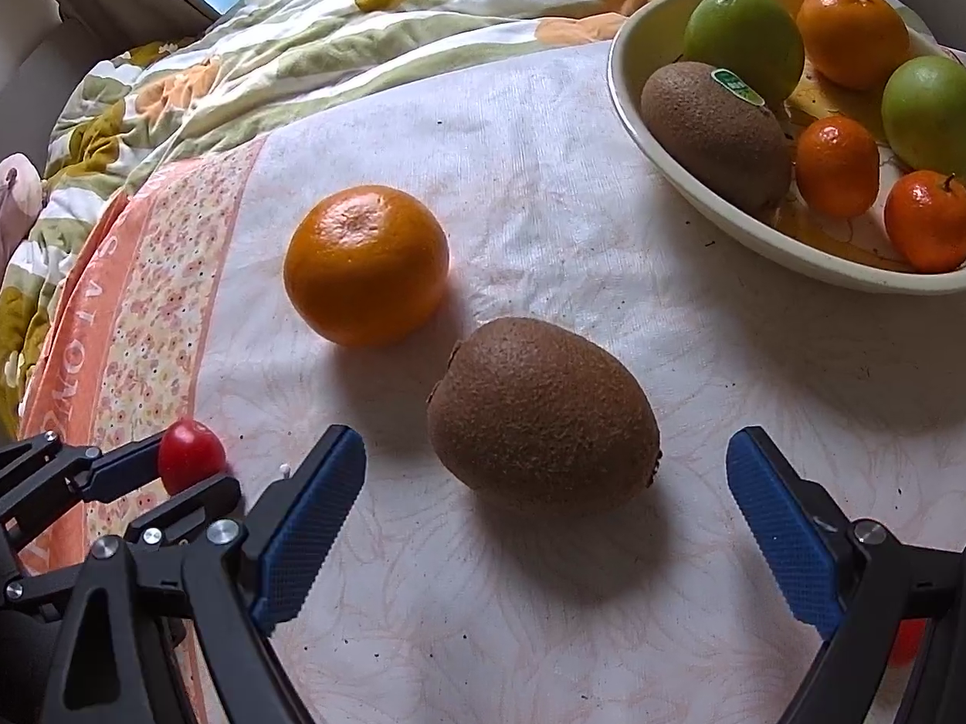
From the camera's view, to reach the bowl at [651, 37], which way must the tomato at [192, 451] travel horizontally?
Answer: right
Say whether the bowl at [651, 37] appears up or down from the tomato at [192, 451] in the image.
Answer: up
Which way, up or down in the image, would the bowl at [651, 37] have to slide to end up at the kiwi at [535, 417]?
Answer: down
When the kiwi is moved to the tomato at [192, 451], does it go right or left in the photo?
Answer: left
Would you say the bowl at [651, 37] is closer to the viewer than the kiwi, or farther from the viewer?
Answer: farther
